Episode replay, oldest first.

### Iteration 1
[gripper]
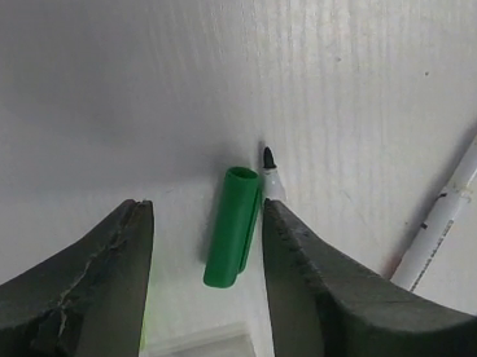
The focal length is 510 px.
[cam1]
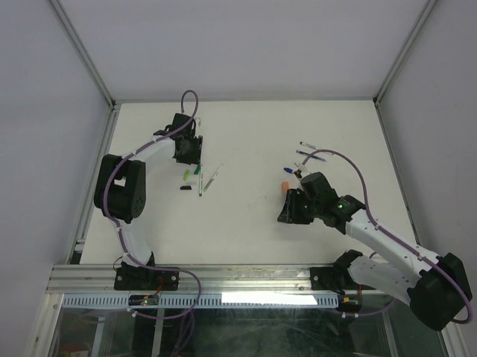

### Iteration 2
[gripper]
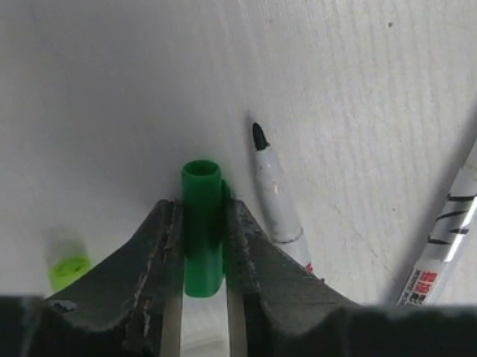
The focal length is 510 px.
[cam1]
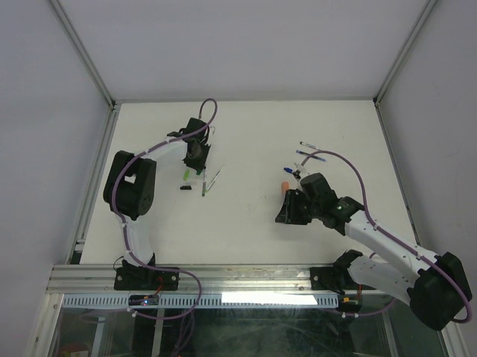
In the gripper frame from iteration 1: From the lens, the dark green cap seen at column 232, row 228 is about 17 cm away.
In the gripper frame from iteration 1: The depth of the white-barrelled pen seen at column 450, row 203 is 18 cm.
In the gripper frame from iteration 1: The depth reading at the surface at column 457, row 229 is 19 cm.
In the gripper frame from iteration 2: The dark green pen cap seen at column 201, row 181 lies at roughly 14 cm from the camera.
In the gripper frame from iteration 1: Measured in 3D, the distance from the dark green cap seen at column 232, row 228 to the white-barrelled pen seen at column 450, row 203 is 8 cm.
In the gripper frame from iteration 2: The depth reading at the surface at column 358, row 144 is 14 cm.
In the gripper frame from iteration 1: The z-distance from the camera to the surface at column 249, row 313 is 20 cm.
